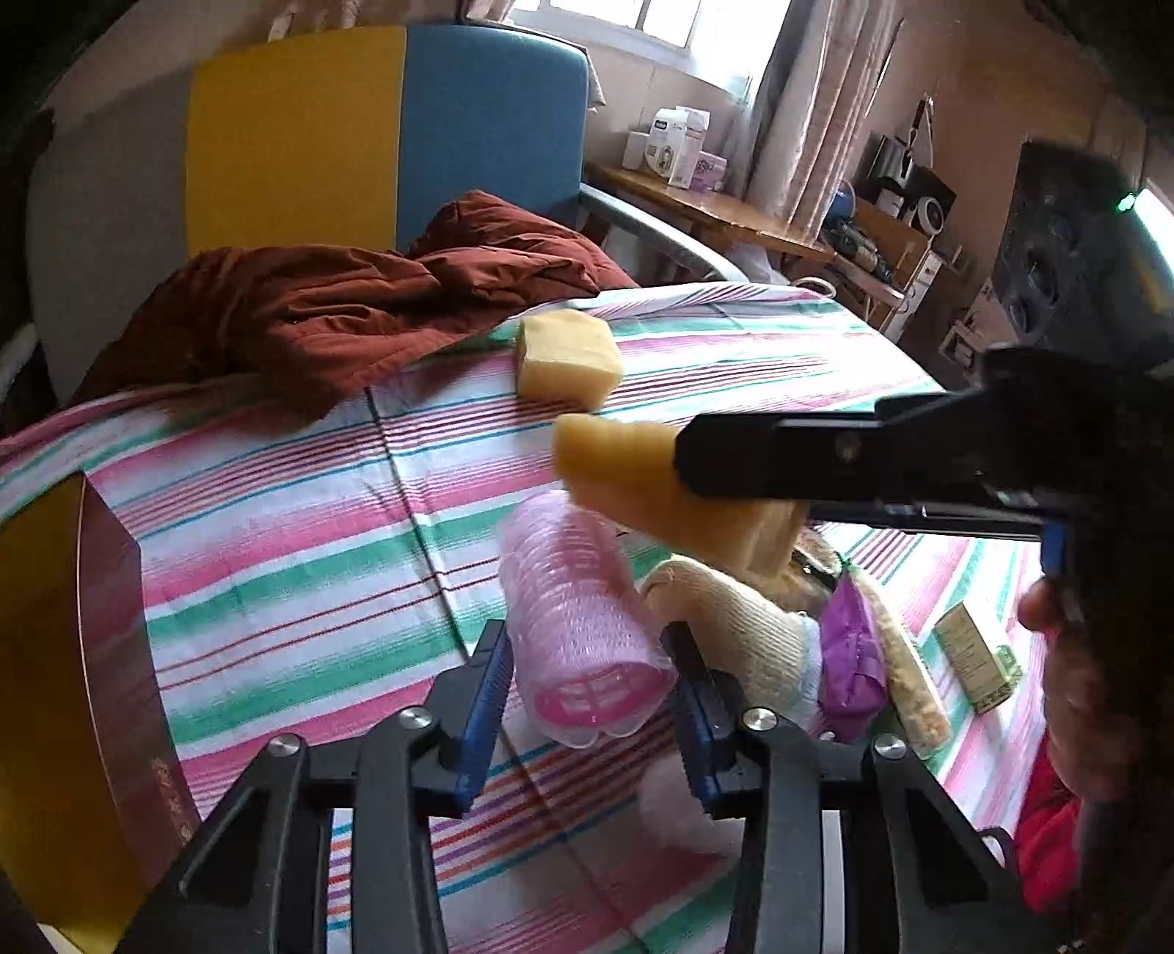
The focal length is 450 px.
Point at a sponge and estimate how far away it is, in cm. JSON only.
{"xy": [569, 356], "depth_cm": 24.2}
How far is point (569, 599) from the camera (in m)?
0.117
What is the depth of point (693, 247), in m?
0.623
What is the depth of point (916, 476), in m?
0.070
